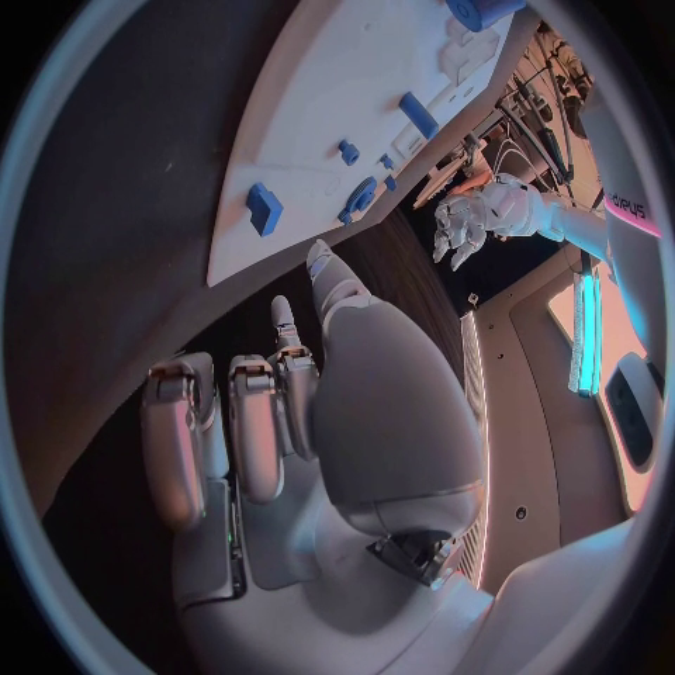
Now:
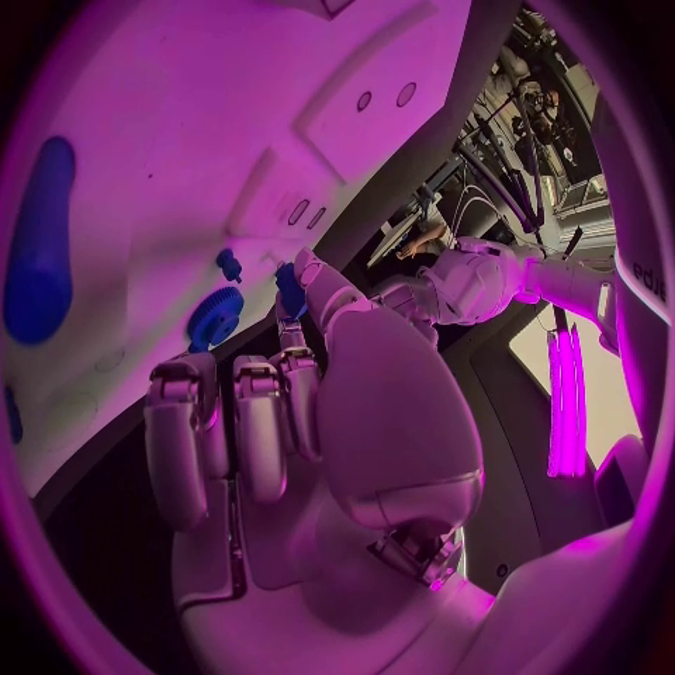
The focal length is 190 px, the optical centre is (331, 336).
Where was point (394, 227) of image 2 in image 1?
[440, 169]
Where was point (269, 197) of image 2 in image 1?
[406, 137]
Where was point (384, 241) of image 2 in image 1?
[430, 184]
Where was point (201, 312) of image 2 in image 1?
[358, 191]
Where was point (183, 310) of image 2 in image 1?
[352, 185]
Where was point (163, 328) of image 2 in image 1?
[342, 192]
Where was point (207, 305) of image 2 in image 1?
[361, 187]
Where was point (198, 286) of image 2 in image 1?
[364, 173]
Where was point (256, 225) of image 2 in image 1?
[396, 149]
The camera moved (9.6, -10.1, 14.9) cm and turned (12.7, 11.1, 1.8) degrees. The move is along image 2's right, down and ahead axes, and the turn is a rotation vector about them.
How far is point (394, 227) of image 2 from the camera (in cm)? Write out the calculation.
Match in image 1: (440, 169)
Lens distortion: too large to triangulate
Estimated depth ≈ 135.5 cm
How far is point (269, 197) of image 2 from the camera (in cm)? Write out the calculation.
Match in image 1: (406, 137)
Lens distortion: too large to triangulate
Estimated depth ≈ 11.1 cm
